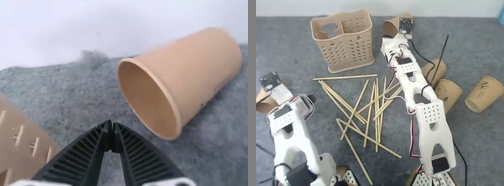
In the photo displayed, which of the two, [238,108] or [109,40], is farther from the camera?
[109,40]

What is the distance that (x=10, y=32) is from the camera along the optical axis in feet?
0.91

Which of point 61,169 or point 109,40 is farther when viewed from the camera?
point 109,40

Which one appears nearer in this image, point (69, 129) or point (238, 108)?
point (238, 108)

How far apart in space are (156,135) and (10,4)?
23.9 cm

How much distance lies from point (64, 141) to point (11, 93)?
0.456 feet

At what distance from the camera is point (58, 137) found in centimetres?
20.9

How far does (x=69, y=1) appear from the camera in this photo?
226 millimetres

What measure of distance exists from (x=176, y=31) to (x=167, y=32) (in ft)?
0.04

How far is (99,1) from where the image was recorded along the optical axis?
0.723 feet

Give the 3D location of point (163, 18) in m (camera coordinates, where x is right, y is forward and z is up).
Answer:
(0.046, 0.224, 0.088)

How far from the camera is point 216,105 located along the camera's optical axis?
17.5cm

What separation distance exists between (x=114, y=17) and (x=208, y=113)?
15.5cm

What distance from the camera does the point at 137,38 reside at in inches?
9.81

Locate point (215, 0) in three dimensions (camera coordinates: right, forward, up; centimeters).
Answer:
(9.5, 19.7, 9.7)

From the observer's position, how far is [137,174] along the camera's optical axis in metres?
0.08

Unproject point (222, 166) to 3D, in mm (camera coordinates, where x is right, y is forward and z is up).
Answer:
(74, 144, -55)

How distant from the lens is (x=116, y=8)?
0.737ft

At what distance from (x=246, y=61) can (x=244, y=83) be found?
0.03 m

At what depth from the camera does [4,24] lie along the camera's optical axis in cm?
26.8

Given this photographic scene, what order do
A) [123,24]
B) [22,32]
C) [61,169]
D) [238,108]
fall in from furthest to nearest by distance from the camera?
[22,32], [123,24], [238,108], [61,169]

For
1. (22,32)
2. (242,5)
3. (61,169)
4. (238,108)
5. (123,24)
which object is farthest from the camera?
(22,32)
